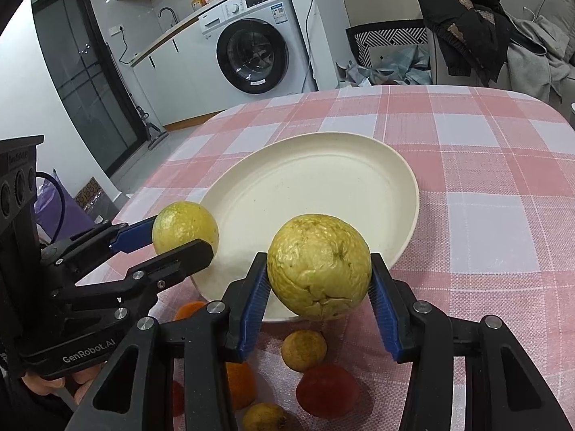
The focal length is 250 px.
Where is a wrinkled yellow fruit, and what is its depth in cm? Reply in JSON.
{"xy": [318, 262], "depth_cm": 9.1}
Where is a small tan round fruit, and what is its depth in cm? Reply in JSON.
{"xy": [303, 347], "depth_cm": 11.1}
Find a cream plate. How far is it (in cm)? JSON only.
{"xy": [354, 178], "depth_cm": 21.7}
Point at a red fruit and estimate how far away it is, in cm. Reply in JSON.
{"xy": [327, 391], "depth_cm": 8.8}
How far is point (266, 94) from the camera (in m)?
1.38
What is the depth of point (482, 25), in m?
0.53
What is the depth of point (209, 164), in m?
0.33
